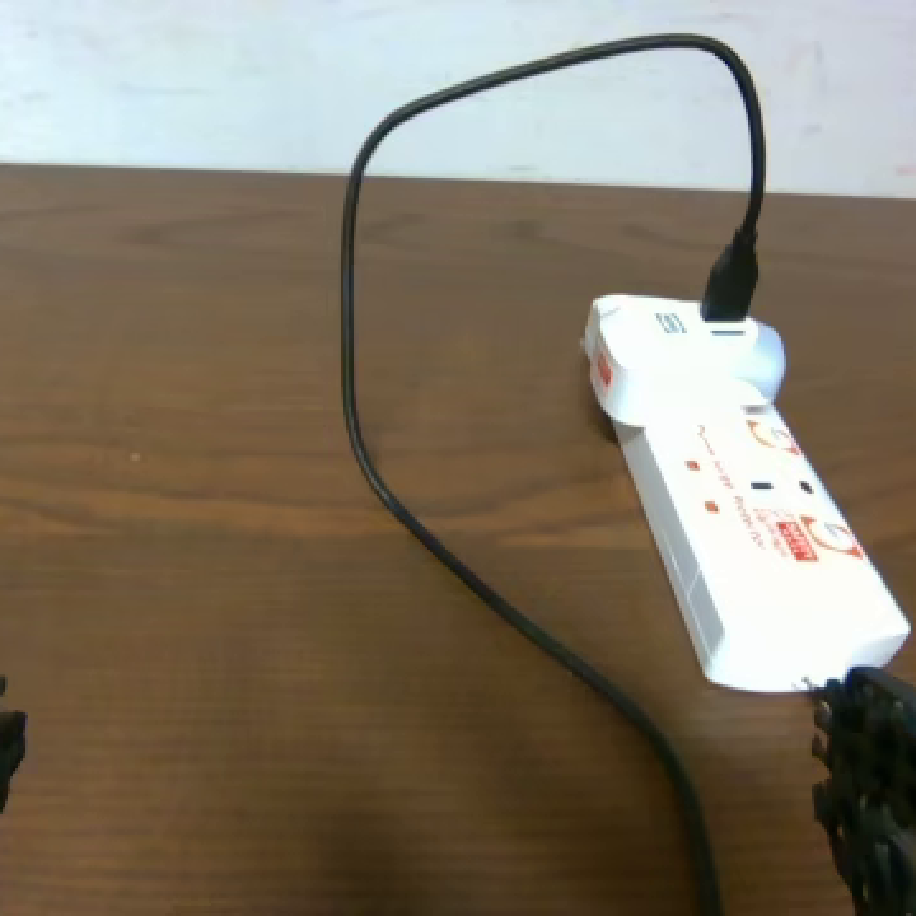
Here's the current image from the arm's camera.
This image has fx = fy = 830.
Rotate the picture 90 degrees anticlockwise: which edge, bottom or top, is the black plug at [728, 291] now closer to?
(a) top
(b) bottom
(a) top

To close the sideways distance to the black plug at [728, 291], should the arm shift left or right as seen by the wrist camera?
(a) left
(b) right
(b) right

